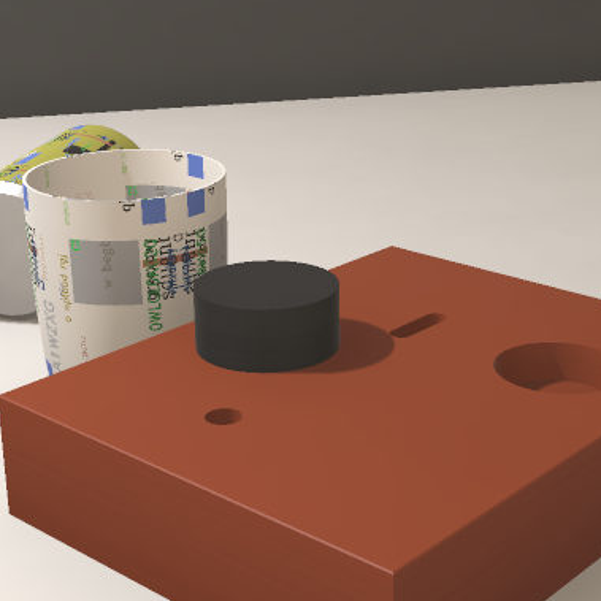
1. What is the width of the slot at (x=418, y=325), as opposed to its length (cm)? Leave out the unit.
0.8
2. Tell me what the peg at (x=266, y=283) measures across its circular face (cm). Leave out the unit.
5.1
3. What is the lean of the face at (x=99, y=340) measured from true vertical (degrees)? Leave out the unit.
4
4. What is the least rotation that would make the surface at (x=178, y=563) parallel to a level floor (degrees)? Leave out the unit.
90
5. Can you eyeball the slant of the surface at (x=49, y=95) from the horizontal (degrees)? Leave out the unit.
90
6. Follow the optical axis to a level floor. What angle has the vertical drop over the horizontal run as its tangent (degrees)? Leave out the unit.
20
